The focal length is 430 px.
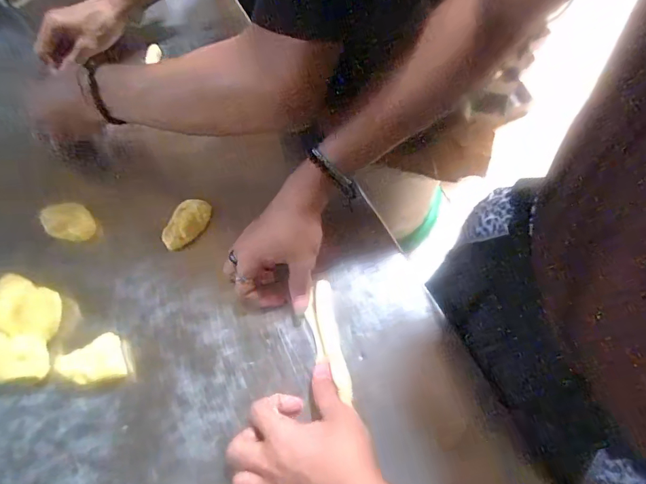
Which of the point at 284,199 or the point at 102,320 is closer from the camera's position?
the point at 284,199

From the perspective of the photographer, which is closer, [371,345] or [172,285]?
[371,345]

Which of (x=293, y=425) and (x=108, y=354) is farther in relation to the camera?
(x=108, y=354)

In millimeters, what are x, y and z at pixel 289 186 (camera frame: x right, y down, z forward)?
(-30, -52, 403)

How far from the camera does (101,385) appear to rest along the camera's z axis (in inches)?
16.71

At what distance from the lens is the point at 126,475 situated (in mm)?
399

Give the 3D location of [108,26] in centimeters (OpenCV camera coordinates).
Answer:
(-28.6, -29.0, 58.6)

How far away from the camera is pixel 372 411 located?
0.393 metres

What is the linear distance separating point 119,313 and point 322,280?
0.694ft

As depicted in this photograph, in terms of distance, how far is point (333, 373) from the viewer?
404 millimetres

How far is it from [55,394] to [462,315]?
381mm

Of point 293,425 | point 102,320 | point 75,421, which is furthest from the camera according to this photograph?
point 102,320

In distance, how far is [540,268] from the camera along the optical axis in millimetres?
339

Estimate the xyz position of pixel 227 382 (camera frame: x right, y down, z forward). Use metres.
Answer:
(-0.089, 0.132, 0.425)

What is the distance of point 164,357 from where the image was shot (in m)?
0.438

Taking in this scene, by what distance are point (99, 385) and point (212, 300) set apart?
122 millimetres

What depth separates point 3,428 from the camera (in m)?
0.424

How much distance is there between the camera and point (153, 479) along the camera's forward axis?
39.6 cm

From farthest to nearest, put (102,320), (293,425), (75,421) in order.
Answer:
(102,320) → (75,421) → (293,425)

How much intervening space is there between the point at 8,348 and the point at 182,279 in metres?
0.161

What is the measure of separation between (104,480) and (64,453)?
4.6 cm

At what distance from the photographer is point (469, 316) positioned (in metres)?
0.382

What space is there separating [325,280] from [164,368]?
0.570ft
